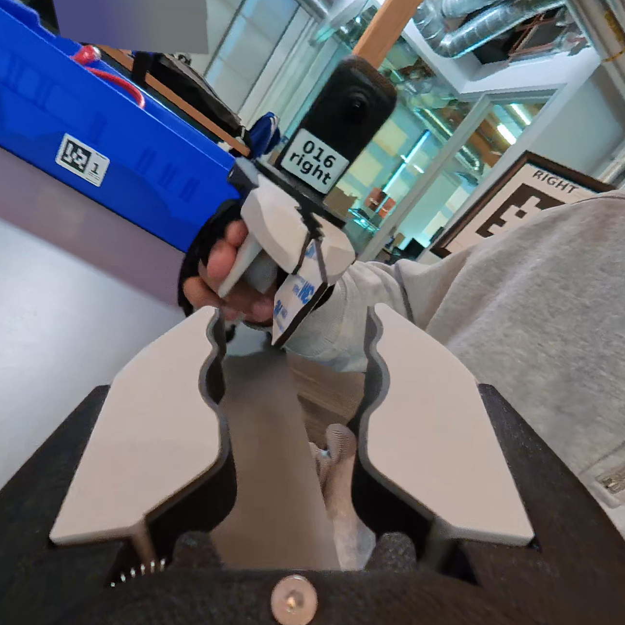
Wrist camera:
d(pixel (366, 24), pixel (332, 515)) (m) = 5.711
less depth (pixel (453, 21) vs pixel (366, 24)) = pixel (453, 21)
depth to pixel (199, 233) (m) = 0.233
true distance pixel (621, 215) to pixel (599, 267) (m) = 0.040
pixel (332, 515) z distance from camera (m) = 0.284
